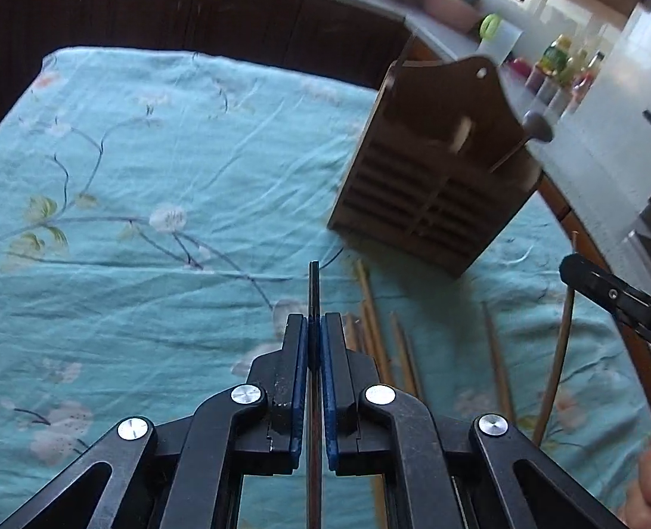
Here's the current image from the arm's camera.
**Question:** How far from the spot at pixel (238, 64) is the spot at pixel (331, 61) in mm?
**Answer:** The estimated distance from the spot at pixel (238, 64) to the spot at pixel (331, 61) is 804 mm.

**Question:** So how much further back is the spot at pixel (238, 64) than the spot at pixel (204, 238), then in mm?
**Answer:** The difference in camera distance, the spot at pixel (238, 64) minus the spot at pixel (204, 238), is 195 mm.

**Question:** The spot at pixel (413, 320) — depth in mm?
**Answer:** The spot at pixel (413, 320) lies at roughly 295 mm from the camera.

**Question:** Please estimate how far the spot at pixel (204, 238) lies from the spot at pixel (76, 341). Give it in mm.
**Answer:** The Euclidean distance from the spot at pixel (204, 238) to the spot at pixel (76, 341) measures 127 mm.

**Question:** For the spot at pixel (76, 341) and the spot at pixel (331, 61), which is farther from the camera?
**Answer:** In terms of distance to the camera, between the spot at pixel (76, 341) and the spot at pixel (331, 61) the larger belongs to the spot at pixel (331, 61).

